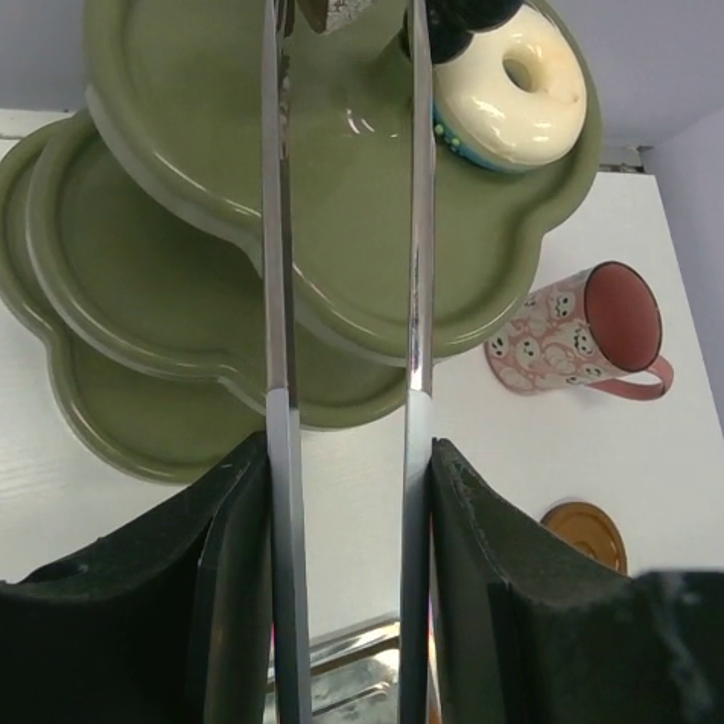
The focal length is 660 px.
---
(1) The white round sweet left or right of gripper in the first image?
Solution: right
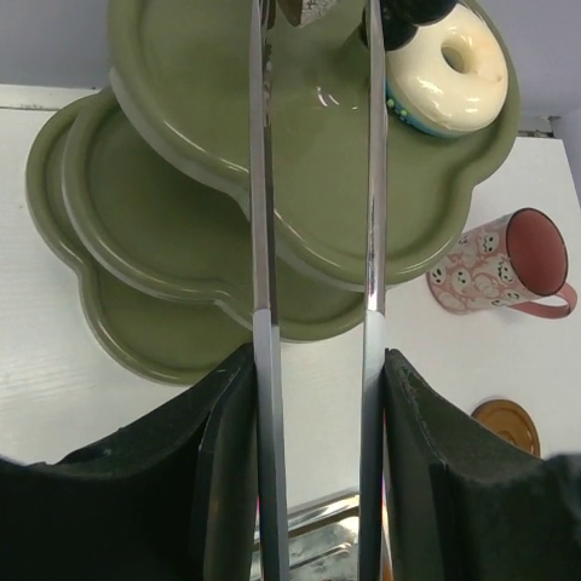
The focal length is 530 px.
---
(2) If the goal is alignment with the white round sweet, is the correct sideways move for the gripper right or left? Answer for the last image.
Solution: right
